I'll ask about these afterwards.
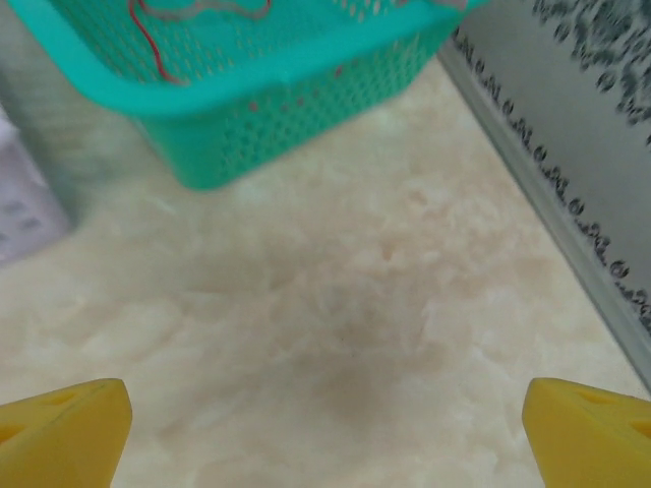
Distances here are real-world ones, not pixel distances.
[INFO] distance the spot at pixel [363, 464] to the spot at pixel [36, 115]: 11.0in.
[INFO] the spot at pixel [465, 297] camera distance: 9.2in.
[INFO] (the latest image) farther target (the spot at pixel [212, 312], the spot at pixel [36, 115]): The spot at pixel [36, 115].
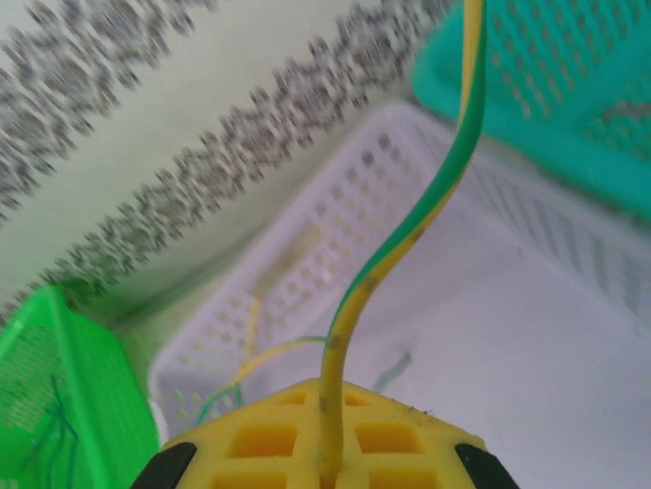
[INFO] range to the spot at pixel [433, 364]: 9.8in.
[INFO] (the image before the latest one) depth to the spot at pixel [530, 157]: 14.3in.
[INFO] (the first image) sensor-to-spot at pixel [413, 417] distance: 7.7in.
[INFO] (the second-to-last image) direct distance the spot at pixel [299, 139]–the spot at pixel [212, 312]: 4.7in.
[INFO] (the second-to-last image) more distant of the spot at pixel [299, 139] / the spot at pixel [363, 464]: The spot at pixel [299, 139].
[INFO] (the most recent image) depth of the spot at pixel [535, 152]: 6.1in.
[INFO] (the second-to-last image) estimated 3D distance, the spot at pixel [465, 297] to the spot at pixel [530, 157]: 7.9in.
